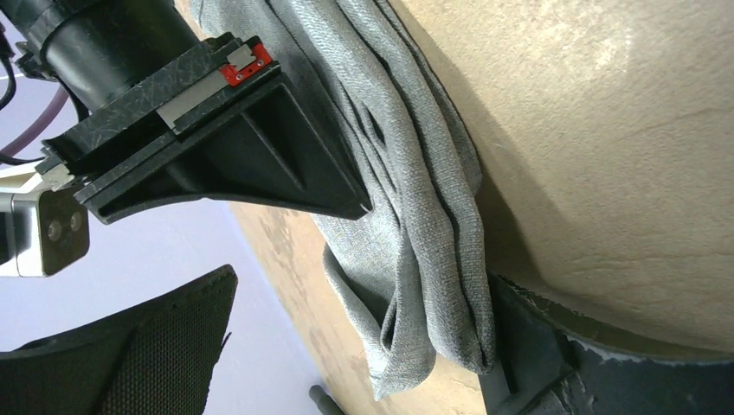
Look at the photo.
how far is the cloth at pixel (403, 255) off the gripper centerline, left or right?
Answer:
Right 19mm
